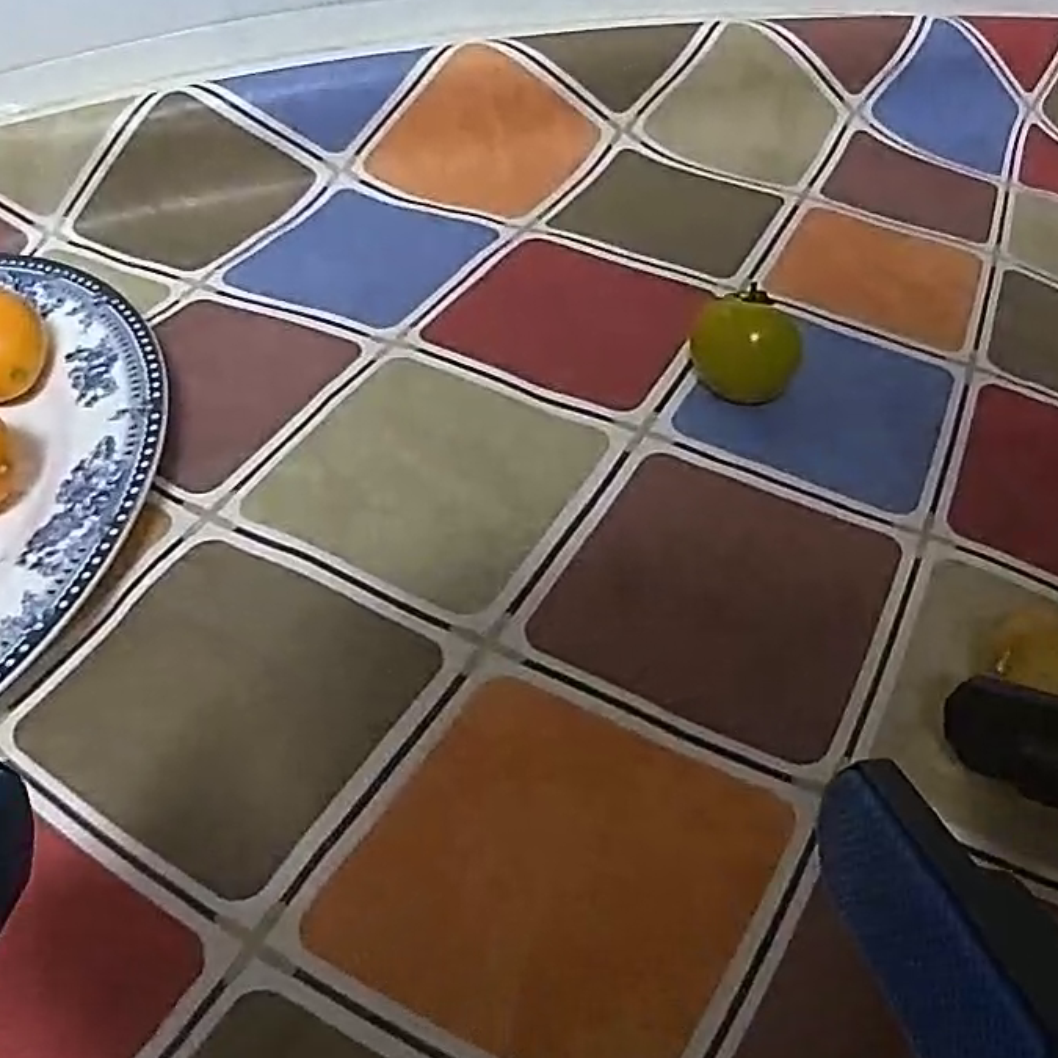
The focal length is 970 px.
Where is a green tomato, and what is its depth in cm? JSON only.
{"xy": [745, 344], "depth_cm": 23.1}
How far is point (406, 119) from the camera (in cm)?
32.9
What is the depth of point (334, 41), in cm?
33.2
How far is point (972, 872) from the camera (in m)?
0.079
